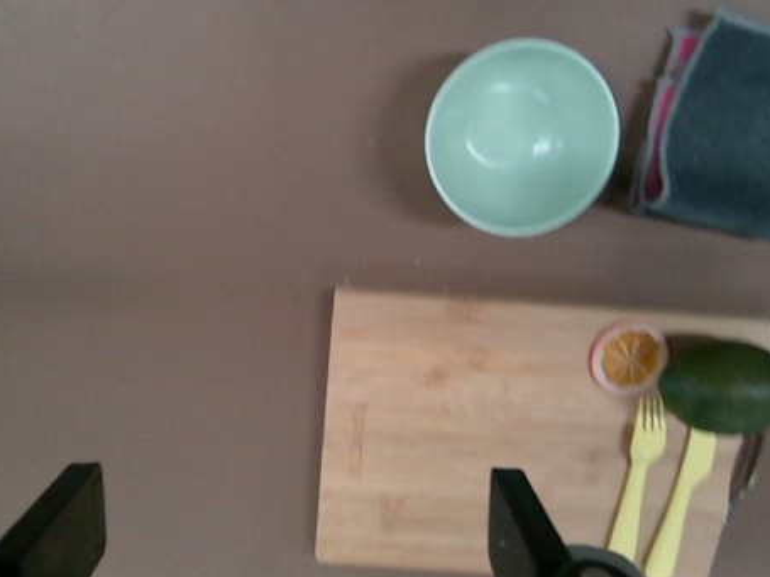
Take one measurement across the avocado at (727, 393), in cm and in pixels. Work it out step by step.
Actual span ≈ 6.3 cm
Endpoints: (727, 340), (727, 434)
Apparent span = 434 − 340 = 94 px
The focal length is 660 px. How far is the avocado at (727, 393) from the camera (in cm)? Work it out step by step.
Distance = focal length × actual span ÷ apparent span = 660 × 6.3 ÷ 94 = 44.2 cm
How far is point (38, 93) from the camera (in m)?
0.454
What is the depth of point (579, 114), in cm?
42.2
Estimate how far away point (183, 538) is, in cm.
55.1
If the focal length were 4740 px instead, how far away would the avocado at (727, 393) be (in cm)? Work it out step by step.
Distance = focal length × actual span ÷ apparent span = 4740 × 6.3 ÷ 94 = 317.7 cm
